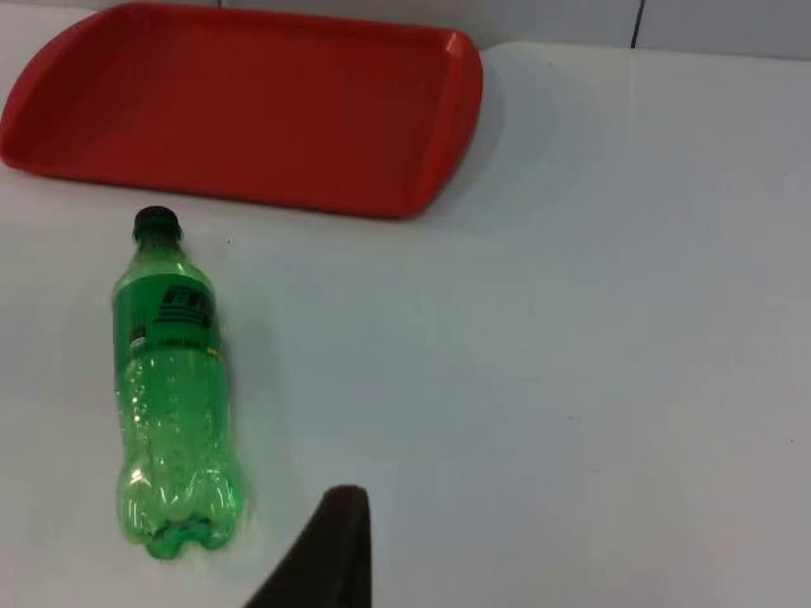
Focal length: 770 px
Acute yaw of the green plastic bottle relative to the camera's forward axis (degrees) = 12
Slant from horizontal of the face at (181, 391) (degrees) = 21
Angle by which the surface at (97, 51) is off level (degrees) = 44
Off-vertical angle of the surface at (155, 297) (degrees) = 89
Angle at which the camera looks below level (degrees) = 49
